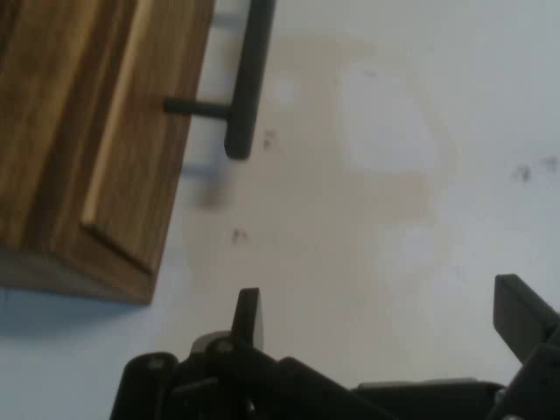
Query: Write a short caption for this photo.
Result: Gripper beside a wooden unit with a bar handle
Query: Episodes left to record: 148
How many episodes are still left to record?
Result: 148 episodes
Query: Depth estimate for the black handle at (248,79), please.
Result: 308 millimetres
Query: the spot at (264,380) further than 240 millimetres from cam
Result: no
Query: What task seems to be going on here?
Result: The gripper may be moving in to pull the bar on the wooden piece, though it isn't touching it yet.
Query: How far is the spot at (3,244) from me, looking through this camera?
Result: 214 millimetres
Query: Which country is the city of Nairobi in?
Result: Kenya
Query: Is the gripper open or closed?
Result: Open
